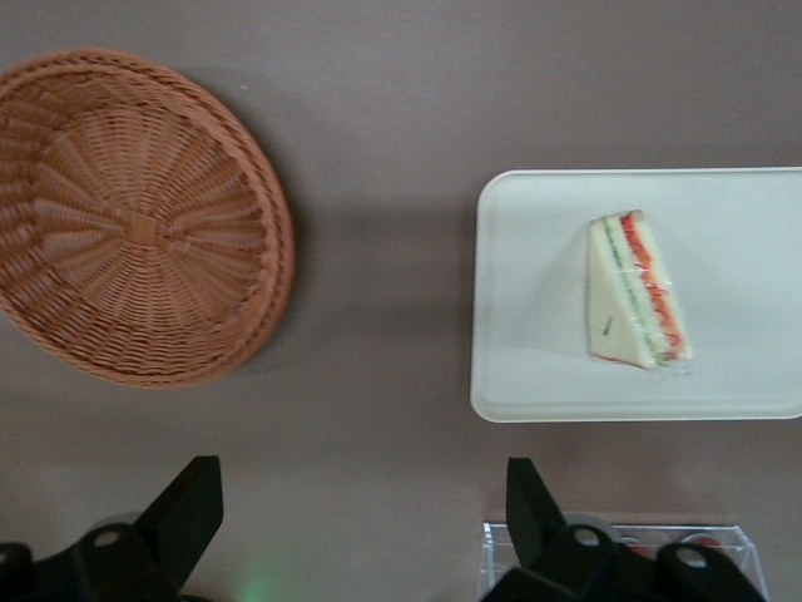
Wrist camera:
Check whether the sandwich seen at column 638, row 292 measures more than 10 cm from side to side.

Nope

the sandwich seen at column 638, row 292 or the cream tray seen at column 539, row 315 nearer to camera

The sandwich

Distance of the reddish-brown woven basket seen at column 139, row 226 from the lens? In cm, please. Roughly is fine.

About 45 cm

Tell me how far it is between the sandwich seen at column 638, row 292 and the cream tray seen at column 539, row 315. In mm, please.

About 102 mm

